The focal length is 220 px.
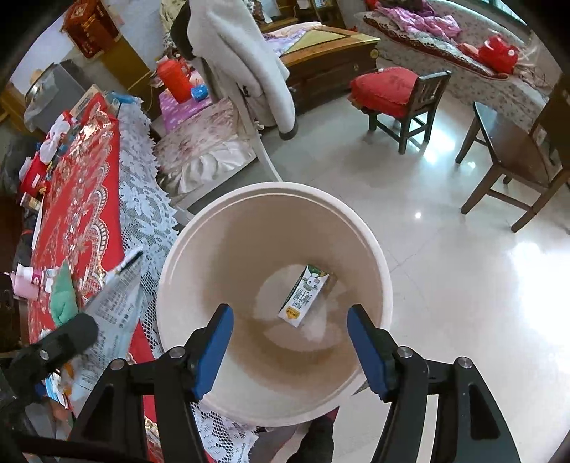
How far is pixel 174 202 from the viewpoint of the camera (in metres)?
0.686

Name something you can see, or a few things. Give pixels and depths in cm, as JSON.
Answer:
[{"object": "milk carton", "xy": [304, 296], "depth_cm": 40.6}, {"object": "bin", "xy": [374, 256], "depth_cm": 19.1}]

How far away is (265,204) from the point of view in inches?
10.42

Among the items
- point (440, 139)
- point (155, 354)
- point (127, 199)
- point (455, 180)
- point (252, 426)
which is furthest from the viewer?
point (440, 139)

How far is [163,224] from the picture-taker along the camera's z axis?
0.435 meters

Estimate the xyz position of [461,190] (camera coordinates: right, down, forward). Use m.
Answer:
(0.918, -0.329, 0.852)

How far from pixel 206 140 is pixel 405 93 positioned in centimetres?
88.2

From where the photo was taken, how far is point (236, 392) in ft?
0.718

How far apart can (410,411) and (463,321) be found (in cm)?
99.6

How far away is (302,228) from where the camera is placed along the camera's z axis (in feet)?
0.985

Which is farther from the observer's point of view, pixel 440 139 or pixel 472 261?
pixel 440 139

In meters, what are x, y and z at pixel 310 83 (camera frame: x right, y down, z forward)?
(0.147, -1.048, 1.052)

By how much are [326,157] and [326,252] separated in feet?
3.020

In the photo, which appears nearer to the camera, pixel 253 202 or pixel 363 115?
pixel 253 202

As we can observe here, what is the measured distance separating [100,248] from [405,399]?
37.4 centimetres

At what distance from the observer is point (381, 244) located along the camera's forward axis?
88.6 cm

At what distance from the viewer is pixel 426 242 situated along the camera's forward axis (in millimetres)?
836

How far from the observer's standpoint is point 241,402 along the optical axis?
0.640ft
